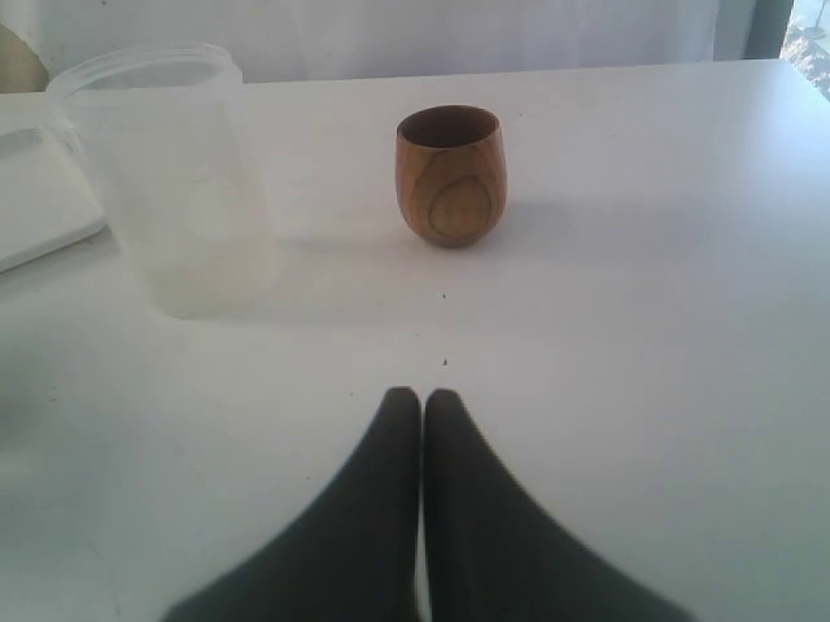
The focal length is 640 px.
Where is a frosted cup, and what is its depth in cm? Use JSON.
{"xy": [148, 117], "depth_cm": 32.9}
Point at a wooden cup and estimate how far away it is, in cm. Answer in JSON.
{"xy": [450, 174], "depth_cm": 41.9}
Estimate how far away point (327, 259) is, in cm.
47.9
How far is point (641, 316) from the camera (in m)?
0.395
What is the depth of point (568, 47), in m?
0.760
